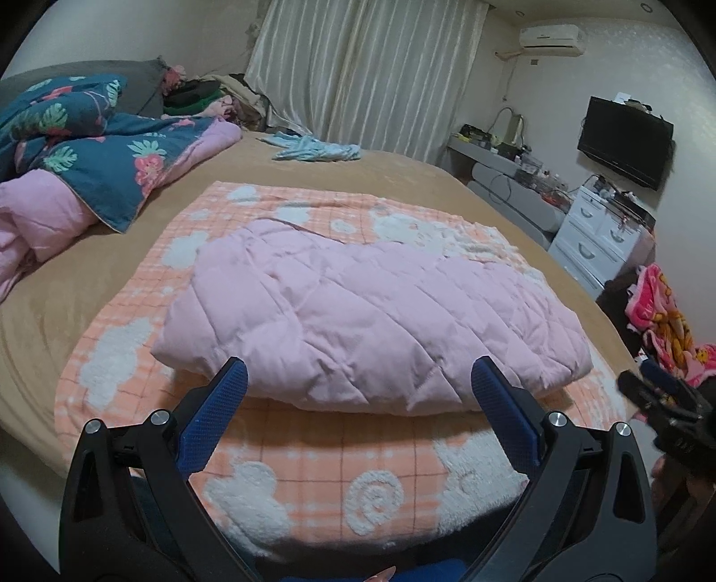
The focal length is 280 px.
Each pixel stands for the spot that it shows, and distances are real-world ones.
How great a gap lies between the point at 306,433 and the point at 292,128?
107.30 inches

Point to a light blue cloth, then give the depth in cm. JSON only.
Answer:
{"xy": [313, 150], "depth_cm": 116.9}

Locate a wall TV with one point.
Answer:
[624,141]

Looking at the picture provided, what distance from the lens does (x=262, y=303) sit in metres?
0.244

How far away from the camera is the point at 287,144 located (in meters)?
1.316

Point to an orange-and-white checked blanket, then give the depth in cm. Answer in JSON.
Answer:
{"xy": [313, 461], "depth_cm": 23.5}

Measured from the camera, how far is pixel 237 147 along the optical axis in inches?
47.34

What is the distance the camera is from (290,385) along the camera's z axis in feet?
0.692

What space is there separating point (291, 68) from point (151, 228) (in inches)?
98.64

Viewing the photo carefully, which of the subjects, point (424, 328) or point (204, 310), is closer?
point (204, 310)

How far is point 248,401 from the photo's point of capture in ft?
0.860

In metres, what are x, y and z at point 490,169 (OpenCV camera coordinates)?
(1.171, -1.023, 2.068)

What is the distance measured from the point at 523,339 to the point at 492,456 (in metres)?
0.170

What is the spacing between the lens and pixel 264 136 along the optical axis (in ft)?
4.881

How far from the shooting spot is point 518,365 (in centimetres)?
28.2

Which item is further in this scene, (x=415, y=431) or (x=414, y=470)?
(x=415, y=431)

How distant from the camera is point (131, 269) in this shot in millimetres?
385

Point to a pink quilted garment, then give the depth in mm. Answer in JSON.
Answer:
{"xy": [367, 314], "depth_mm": 266}

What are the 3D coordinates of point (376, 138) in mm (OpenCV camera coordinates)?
(204, -1564, 2632)

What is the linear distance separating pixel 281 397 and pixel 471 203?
125.0cm

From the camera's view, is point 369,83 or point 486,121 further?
point 486,121
